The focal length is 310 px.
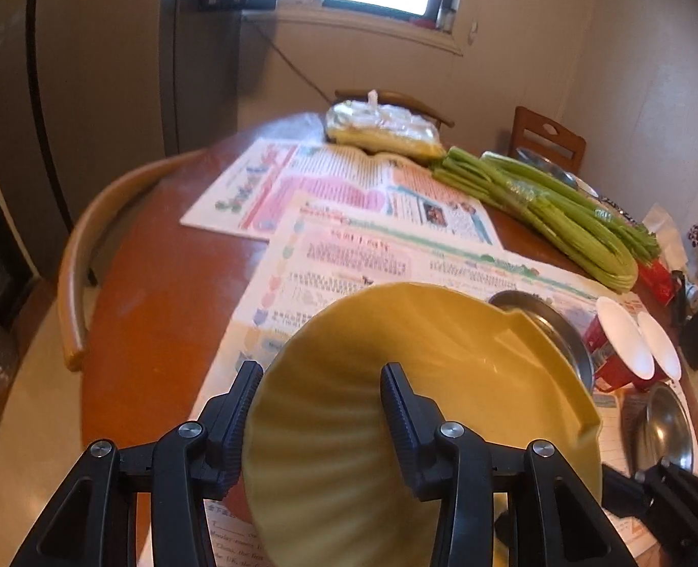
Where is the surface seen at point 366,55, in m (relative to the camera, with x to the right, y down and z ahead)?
(0.089, -0.933, 1.039)

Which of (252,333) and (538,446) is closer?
(538,446)

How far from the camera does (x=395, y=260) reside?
30.9 cm

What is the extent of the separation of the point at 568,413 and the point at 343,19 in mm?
1378

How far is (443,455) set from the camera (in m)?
0.072

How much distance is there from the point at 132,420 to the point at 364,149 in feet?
1.604

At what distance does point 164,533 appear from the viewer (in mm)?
38

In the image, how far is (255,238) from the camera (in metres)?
0.294

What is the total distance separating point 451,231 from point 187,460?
14.84 inches

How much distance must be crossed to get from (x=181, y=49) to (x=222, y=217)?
25.84 inches

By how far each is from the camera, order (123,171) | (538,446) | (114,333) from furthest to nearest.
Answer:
(123,171)
(114,333)
(538,446)

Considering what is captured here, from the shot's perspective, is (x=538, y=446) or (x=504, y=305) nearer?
(x=538, y=446)

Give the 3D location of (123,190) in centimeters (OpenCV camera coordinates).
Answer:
(-34.1, -14.6, 37.5)

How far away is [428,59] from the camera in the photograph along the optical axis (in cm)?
104.4

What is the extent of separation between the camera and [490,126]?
4.054 feet

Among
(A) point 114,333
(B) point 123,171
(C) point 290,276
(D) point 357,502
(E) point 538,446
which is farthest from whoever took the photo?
(B) point 123,171

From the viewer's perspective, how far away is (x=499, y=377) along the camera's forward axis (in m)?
0.139

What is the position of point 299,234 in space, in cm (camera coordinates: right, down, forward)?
(-4.9, -4.8, 30.6)

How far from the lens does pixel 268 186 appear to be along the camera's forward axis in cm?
36.8

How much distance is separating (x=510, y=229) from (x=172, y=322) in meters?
0.446

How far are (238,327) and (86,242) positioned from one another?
0.925 ft

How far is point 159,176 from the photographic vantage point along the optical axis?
17.37 inches

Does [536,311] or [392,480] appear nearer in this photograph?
[392,480]
